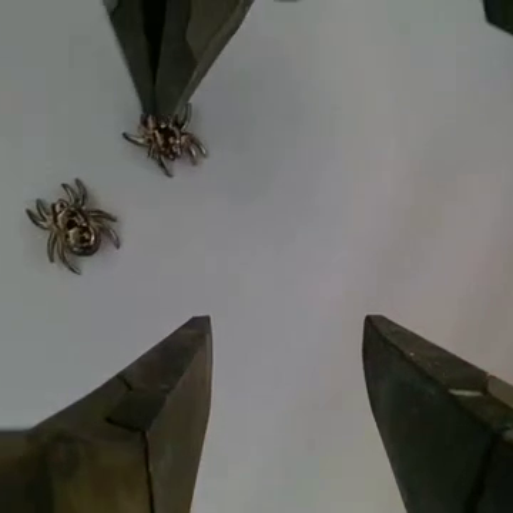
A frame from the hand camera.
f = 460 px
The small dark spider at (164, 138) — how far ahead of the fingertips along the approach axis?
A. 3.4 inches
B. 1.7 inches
A. 3.4 inches
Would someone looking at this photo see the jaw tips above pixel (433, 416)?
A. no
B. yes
B. yes
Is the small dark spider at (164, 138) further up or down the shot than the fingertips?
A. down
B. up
B. up
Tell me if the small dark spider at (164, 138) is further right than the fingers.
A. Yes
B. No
B. No
